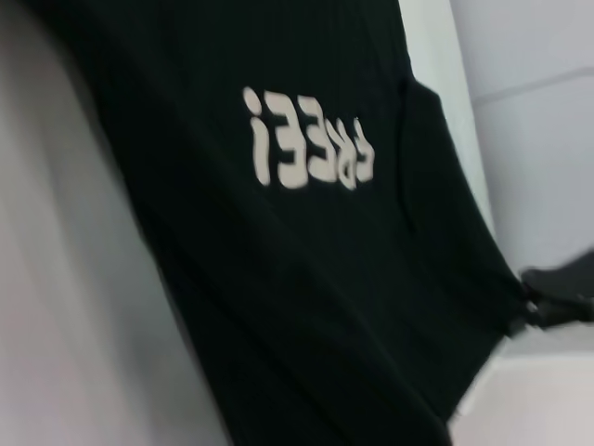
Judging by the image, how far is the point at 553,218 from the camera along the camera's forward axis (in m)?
0.842

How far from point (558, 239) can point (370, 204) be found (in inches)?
22.04

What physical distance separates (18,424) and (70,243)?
0.053m

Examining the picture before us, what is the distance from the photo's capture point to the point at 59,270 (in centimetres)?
17.0

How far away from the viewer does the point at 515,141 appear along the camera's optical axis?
85.4 cm

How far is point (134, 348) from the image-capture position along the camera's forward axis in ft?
0.626

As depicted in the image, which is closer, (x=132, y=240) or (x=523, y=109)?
(x=132, y=240)

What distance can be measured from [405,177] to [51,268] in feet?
1.174

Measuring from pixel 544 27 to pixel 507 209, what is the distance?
268 mm

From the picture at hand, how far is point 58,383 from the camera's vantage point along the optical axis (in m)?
0.163

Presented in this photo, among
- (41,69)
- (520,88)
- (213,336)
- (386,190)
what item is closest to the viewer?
(41,69)

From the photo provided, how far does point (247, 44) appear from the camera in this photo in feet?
0.951

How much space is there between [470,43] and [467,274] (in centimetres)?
50.0

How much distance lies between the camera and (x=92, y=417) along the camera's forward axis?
0.171 metres

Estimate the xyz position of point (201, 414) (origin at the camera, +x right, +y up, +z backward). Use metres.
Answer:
(-0.033, -0.071, -0.215)

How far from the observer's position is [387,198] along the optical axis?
0.436m

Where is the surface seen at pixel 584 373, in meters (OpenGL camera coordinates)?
(0.514, -0.259, -0.999)

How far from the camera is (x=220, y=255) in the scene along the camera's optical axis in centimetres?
21.5

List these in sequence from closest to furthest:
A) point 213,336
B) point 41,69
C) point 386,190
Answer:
point 41,69
point 213,336
point 386,190

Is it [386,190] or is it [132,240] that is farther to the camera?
[386,190]

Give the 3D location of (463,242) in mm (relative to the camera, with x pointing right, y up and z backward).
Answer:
(154, -14, -504)

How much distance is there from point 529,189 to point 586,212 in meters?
0.083

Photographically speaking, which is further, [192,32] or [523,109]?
[523,109]
